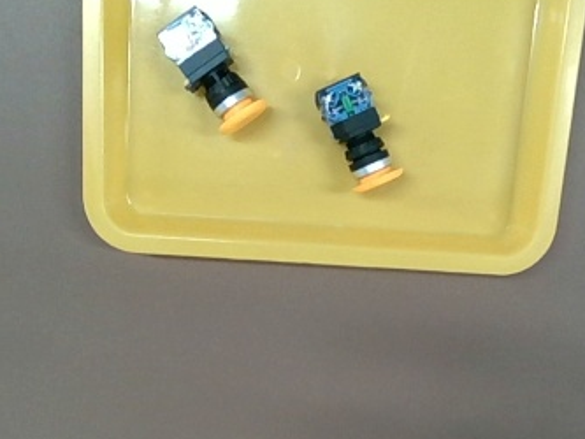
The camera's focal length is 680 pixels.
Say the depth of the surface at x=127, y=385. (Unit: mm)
Its depth is about 521 millimeters.
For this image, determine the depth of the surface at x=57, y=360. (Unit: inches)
That's 20.4 inches.
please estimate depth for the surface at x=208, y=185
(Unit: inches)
Roughly 19.9 inches from the viewpoint.
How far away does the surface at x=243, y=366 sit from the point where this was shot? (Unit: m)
It's about 0.518 meters away.
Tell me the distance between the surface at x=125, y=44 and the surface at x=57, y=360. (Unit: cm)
It comes to 24.1 centimeters.
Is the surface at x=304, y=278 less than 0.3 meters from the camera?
No
